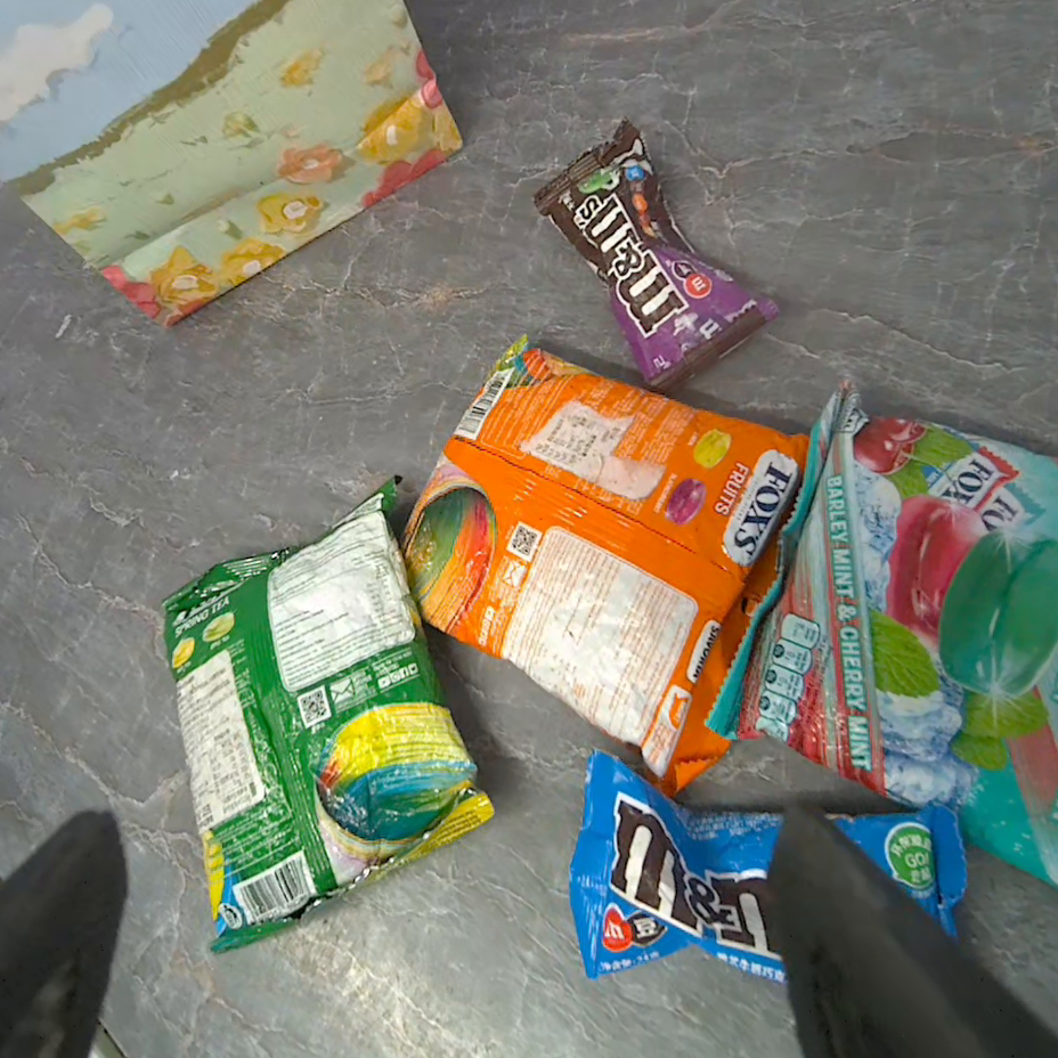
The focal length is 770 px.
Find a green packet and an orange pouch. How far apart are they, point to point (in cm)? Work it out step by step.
Green packet: pixel (330, 758), depth: about 29.6 cm
Orange pouch: pixel (603, 506), depth: about 29.4 cm
Offset across the image: about 13.9 cm
Depth offset = 29.6 - 29.4 = 0.2 cm
Distance = sqrt(offset across the image^2 + depth offset^2) = sqrt(13.9^2 + 0.2^2) = 13.9 cm
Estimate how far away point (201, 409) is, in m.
0.439
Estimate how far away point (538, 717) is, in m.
0.309
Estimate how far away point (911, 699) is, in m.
0.240
